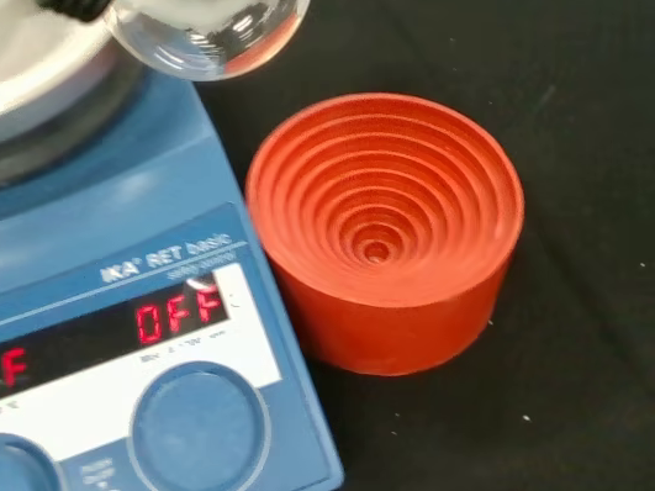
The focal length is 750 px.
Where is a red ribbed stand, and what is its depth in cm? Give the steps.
Position in the image: (385, 200)
Opposite edges: (346, 97), (448, 359)
Apparent span = √((448 - 346)² + (359 - 97)²) = 281 px
Physical span ≈ 10.2 cm
Depth = focal length · physical span / apparent span = 750 · 10.2 / 281 = 27.2 cm
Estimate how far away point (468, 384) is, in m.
0.268
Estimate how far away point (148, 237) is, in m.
0.244
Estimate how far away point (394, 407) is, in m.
0.264
